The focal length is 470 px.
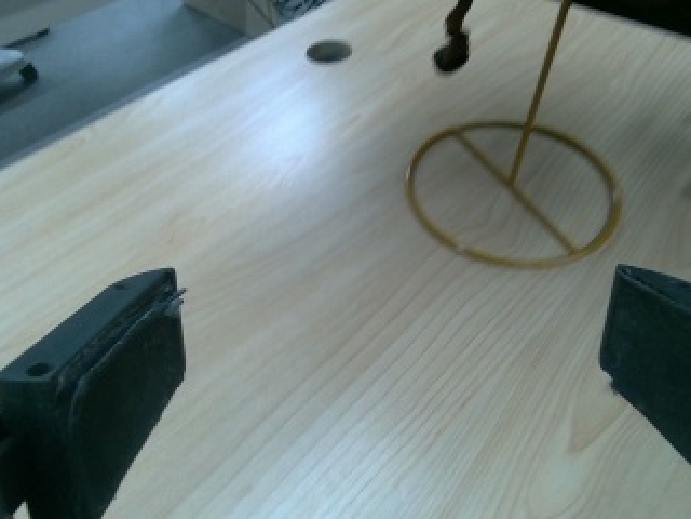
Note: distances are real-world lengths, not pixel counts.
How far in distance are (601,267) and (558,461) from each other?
0.446 ft

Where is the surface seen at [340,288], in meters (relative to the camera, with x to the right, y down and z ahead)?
(-0.004, 0.019, 0.312)

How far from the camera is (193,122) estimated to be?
434 millimetres

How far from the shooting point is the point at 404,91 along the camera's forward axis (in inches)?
17.53

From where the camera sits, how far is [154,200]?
0.374 meters

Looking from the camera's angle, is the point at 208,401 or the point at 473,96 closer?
the point at 208,401

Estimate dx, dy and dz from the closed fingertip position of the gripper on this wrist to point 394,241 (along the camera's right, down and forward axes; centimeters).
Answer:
(2.6, -2.1, 22.1)

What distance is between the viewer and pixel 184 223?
35.6 cm

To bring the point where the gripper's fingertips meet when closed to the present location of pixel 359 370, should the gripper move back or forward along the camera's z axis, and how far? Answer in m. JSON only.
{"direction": "forward", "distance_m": 0.162}

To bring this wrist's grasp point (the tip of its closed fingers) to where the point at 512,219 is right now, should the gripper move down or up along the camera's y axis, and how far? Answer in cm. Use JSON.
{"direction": "up", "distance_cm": 3.7}

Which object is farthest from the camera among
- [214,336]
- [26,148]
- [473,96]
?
[26,148]

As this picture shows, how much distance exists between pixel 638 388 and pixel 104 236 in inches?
14.13

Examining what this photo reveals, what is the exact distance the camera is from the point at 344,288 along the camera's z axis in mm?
312

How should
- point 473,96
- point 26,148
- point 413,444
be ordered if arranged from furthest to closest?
point 26,148 > point 473,96 > point 413,444

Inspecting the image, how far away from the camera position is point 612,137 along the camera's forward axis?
0.390 metres

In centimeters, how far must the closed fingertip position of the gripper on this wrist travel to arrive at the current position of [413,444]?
16.6

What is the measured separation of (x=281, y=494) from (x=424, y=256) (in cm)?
17.3

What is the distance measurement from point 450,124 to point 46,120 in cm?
153.0

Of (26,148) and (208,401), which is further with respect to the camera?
(26,148)

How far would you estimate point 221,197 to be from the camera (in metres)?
0.371

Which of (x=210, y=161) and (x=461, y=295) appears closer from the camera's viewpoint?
(x=461, y=295)

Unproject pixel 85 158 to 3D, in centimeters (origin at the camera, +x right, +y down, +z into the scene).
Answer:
(-22.9, -8.9, 40.9)

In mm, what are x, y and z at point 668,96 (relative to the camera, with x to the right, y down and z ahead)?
(289, -146, 418)

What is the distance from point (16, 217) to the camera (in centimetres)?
36.9

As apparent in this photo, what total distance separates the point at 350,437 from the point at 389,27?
0.448 metres

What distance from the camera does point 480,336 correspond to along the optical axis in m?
0.285

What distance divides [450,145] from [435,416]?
0.230 m
